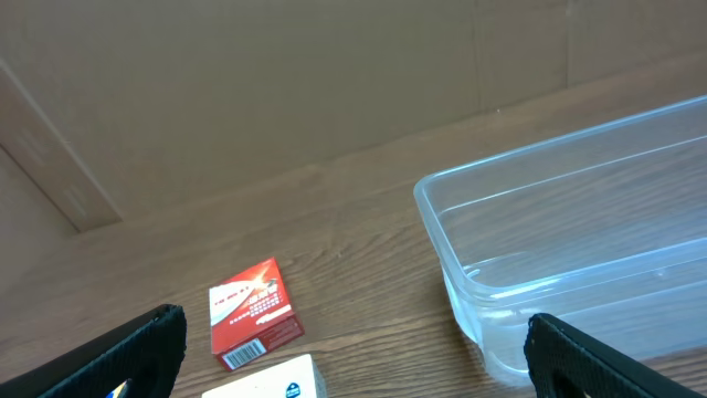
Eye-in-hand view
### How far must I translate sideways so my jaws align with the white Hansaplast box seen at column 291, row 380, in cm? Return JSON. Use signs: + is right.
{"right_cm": -4.2}

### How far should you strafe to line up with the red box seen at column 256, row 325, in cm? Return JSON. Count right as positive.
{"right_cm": -8.1}

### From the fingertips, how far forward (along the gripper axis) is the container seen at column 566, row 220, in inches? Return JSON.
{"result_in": 8.8}

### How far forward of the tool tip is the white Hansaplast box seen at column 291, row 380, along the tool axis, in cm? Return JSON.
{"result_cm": 9.1}

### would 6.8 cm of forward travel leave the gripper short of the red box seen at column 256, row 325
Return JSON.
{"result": true}

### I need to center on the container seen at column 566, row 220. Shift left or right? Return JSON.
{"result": "right"}

